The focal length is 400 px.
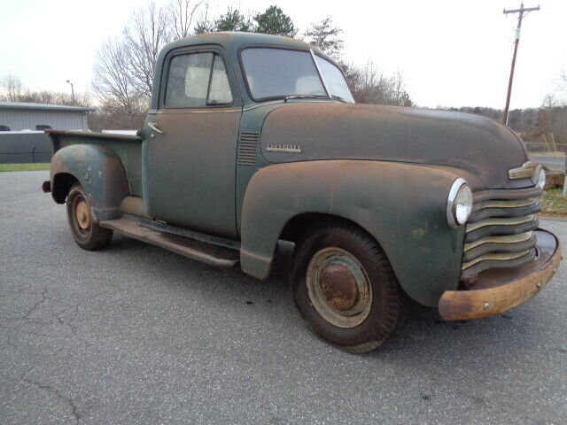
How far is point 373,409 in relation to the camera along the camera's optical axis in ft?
6.81

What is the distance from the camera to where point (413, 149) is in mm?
2389

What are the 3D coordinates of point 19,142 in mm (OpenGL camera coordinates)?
(-14388, 3784, -21906)

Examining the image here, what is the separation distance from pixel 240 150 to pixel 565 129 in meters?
30.5

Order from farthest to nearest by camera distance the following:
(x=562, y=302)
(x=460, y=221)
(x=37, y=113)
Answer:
(x=37, y=113) → (x=562, y=302) → (x=460, y=221)

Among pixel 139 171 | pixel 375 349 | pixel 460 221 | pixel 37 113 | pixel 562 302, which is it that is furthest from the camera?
pixel 37 113

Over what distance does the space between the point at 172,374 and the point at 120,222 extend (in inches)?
88.8

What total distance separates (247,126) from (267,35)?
1047 mm

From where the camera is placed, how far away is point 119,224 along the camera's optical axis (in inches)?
162

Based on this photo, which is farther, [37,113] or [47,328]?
[37,113]

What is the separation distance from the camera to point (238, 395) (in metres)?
2.18

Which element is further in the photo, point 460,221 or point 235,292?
point 235,292

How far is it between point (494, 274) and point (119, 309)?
2707 mm

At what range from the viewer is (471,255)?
86.3 inches

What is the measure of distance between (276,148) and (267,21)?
78.0 feet

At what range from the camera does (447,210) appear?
6.66ft

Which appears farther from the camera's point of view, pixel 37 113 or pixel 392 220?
pixel 37 113

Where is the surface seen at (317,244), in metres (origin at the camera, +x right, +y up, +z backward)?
(0.22, -0.21, -2.64)

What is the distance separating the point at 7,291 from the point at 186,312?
1.69 metres

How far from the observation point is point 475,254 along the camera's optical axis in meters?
2.21

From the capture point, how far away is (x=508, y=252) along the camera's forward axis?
7.87ft

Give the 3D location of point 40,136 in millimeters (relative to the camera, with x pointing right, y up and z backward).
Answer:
(-13562, 4224, -22453)

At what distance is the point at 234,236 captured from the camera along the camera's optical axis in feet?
10.8
